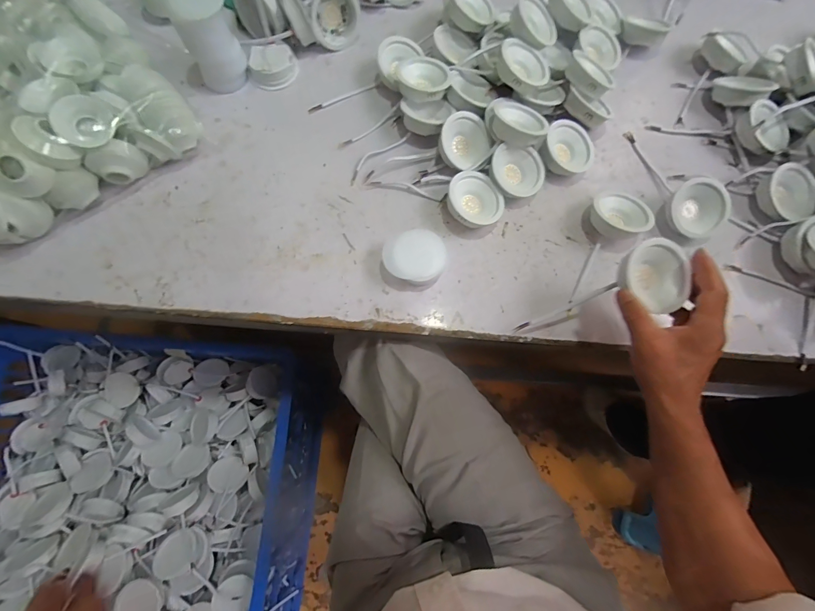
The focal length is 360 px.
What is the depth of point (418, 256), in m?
0.415
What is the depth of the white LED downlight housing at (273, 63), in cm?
50.5
